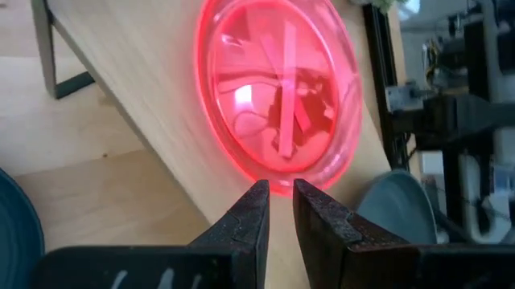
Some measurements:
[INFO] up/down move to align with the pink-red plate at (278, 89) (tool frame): 30 millimetres up
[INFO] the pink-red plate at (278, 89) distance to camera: 187 millimetres
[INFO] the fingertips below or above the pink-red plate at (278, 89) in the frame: below
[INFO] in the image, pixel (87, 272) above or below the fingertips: below
